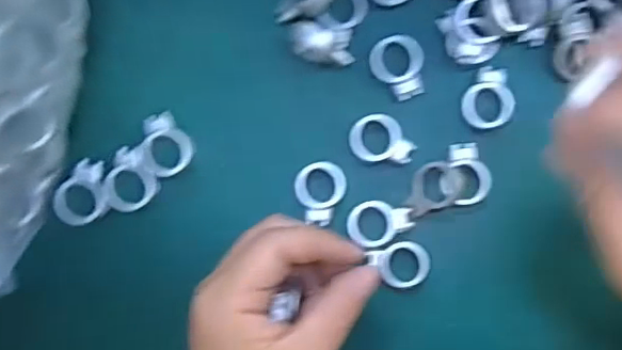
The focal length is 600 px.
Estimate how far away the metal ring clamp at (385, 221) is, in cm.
33.6
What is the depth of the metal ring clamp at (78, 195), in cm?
32.9
